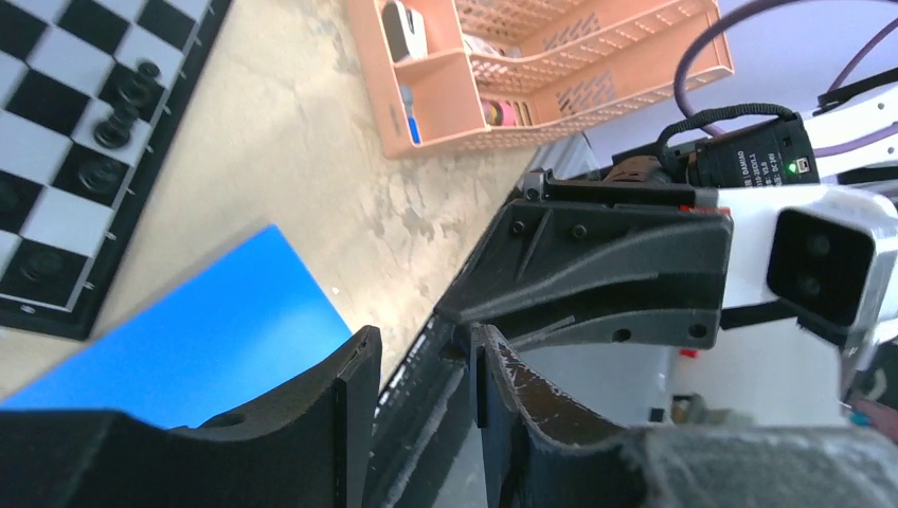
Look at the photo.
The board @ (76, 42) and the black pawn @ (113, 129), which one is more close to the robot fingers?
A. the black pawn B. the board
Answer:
A
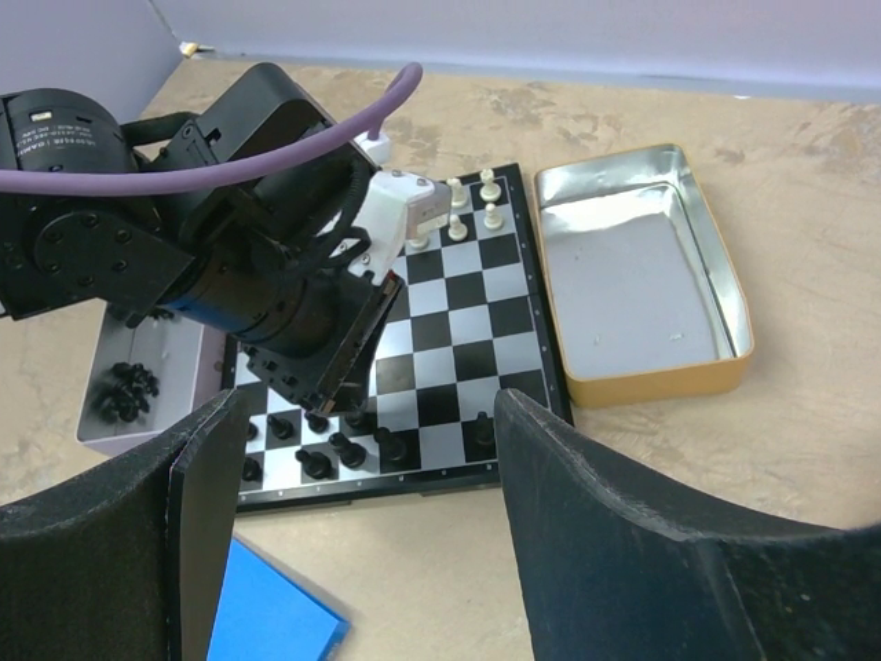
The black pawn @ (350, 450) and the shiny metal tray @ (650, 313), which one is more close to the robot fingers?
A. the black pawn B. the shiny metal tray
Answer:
A
